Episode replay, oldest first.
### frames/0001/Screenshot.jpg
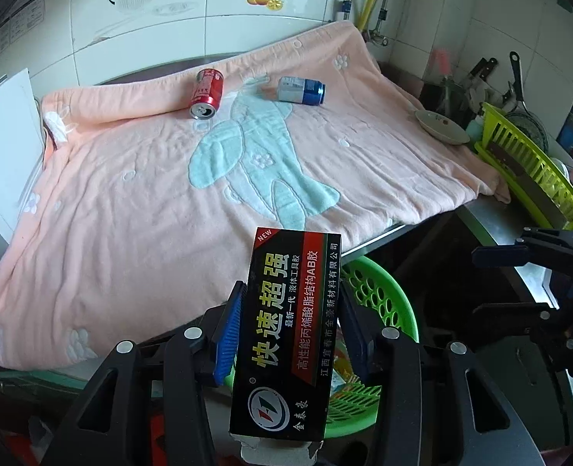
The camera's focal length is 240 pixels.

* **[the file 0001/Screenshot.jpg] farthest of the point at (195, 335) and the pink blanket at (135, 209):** the pink blanket at (135, 209)
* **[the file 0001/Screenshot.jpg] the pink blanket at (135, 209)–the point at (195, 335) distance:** 26.9 centimeters
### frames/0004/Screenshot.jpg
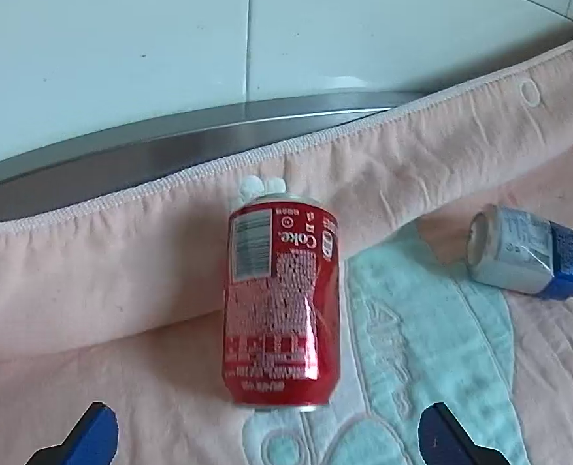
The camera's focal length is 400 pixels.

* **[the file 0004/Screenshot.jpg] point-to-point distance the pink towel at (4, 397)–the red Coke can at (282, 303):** 19.3 centimeters
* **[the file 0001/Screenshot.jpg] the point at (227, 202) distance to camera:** 30.0 centimeters
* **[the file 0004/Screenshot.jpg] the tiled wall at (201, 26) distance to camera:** 21.0 centimeters
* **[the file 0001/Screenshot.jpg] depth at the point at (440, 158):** 44.4 centimeters
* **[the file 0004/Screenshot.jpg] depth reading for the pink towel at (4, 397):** 19.8 centimeters
